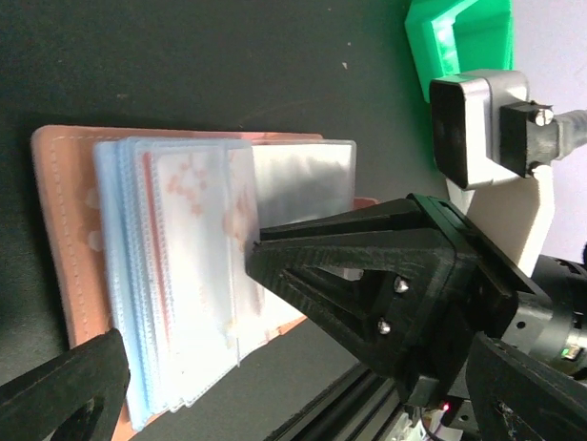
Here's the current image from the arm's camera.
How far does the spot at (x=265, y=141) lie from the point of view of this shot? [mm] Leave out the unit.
179
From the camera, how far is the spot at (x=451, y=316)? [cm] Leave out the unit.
14.1
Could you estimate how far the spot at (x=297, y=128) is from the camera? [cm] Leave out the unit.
21.6
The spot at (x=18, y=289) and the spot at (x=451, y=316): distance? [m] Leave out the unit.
0.143
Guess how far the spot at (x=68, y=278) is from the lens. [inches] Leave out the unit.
4.2
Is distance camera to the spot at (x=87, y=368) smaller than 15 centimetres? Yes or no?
Yes
